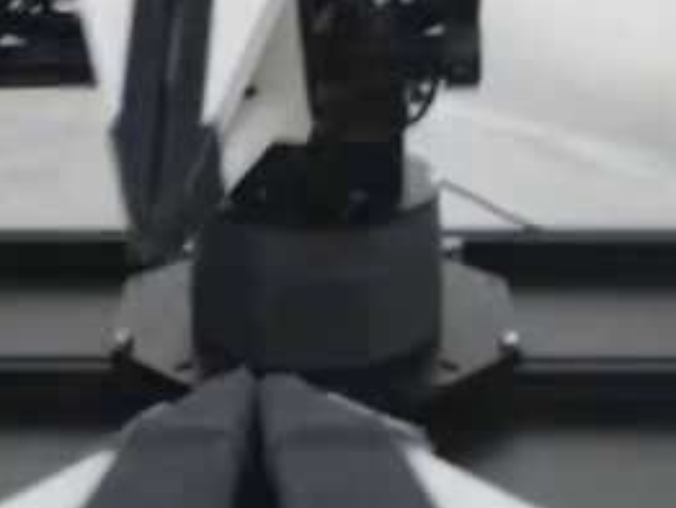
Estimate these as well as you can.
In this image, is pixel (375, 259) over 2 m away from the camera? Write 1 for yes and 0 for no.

0

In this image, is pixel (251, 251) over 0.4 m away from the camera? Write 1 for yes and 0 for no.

1

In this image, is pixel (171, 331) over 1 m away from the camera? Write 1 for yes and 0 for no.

0

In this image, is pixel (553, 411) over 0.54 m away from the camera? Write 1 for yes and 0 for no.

1

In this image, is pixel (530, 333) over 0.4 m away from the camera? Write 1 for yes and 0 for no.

1

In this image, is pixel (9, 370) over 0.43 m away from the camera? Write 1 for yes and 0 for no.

1

